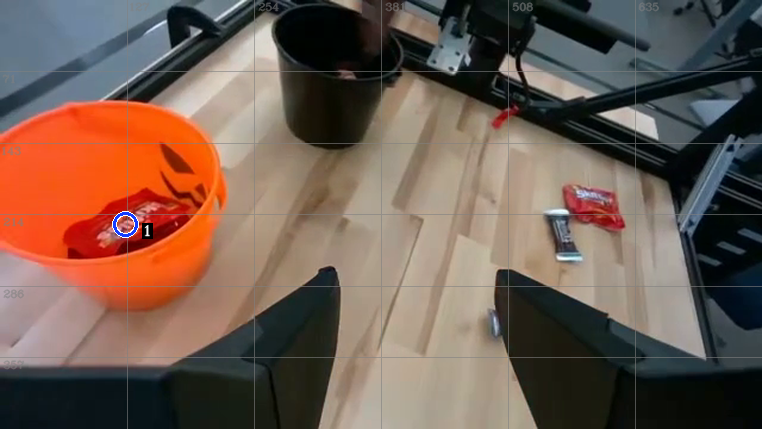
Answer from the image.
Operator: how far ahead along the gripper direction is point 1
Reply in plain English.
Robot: The fingertips would draw level with point 1 after a forward move of 19.4 cm.
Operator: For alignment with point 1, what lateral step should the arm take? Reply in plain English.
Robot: Lining my fingers up with point 1 takes a sideways move of 22.2 cm left.
